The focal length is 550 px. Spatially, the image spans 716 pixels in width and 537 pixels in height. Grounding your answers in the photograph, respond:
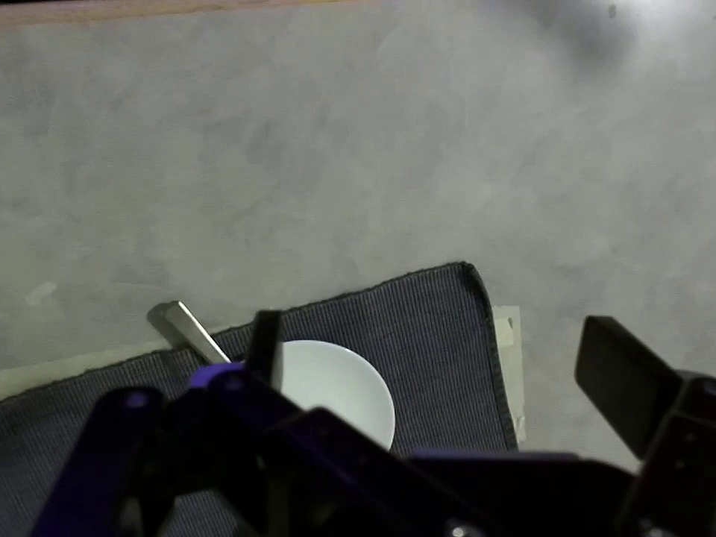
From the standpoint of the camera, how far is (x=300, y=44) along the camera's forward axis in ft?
1.149

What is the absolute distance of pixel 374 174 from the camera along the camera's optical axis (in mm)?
378

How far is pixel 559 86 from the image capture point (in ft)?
1.286

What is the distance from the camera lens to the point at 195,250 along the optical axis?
366 mm

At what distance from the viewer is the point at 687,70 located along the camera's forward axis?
410 mm

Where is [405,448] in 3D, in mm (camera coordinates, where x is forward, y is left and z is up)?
(432, -37, -142)

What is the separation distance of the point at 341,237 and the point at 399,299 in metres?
0.063

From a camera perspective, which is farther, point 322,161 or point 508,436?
point 508,436

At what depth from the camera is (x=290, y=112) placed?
0.358m

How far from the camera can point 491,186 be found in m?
0.398

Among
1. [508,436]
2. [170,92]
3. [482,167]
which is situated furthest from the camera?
[508,436]

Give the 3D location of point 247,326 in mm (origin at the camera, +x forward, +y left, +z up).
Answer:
(382, 78, -41)

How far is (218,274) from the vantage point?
0.372 meters

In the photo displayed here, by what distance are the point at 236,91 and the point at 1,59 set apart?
138 mm

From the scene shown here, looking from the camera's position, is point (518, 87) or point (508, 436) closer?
point (518, 87)

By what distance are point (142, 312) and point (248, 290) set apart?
74mm

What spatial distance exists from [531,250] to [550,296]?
43 millimetres

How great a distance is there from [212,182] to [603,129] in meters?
0.282

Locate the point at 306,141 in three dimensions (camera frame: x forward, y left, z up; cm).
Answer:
(36.4, 3.5, 8.5)

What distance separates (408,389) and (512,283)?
0.372 feet

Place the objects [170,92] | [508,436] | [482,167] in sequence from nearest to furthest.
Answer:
[170,92] < [482,167] < [508,436]

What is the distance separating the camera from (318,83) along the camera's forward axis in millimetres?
358

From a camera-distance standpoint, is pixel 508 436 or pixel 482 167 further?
pixel 508 436
